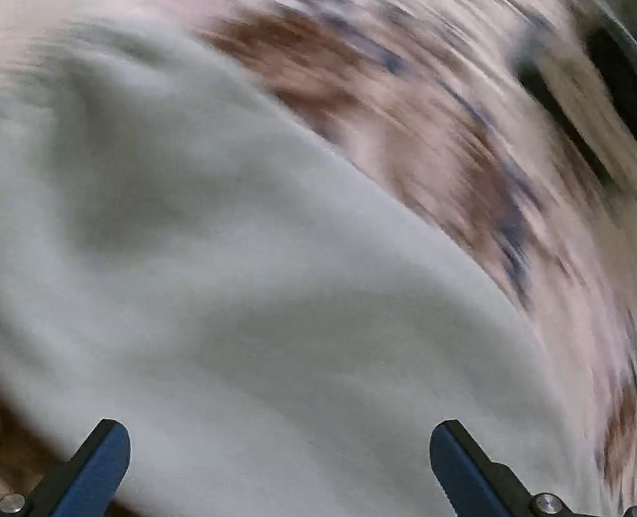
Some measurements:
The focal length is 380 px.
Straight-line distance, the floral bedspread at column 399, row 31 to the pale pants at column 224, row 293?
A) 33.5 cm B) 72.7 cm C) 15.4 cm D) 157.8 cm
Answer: A
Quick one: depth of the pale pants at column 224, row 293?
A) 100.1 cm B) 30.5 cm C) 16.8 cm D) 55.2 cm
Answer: C
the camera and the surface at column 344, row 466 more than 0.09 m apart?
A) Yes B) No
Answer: A
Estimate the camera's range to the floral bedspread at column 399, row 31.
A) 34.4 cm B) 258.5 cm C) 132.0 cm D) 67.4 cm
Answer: A
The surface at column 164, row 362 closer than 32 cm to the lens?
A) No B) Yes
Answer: B
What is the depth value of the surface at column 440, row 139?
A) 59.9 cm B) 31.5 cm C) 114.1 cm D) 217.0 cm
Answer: B
